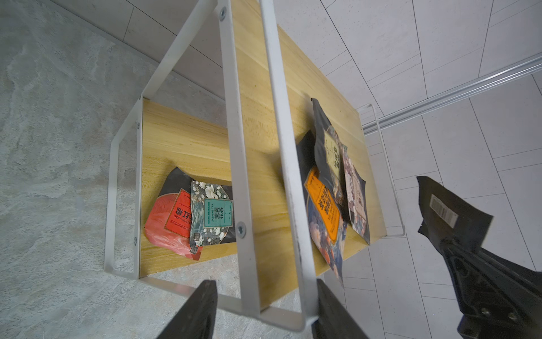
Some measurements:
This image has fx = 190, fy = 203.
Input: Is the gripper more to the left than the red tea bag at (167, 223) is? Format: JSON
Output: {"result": false}
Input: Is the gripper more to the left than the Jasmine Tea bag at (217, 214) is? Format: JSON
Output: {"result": false}
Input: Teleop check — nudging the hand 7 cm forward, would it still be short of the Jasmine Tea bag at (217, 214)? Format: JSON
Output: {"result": true}
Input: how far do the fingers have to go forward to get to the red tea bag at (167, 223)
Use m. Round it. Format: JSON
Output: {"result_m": 0.11}
